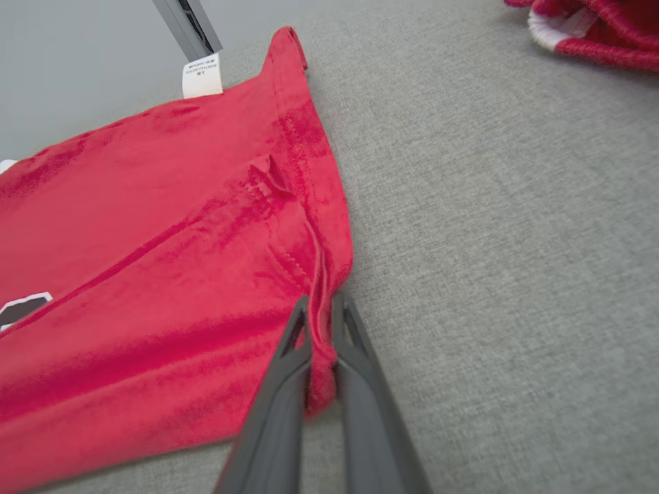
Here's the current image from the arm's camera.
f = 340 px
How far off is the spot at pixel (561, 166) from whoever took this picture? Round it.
Around 12 centimeters.

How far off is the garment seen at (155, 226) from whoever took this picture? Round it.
Around 16 centimeters.

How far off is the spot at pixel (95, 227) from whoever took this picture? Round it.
Around 17 centimeters.

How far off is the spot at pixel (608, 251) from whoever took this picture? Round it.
Around 10 centimeters.

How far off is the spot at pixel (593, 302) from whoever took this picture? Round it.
Around 9 centimeters.

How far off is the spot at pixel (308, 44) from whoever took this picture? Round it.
Around 25 centimeters.

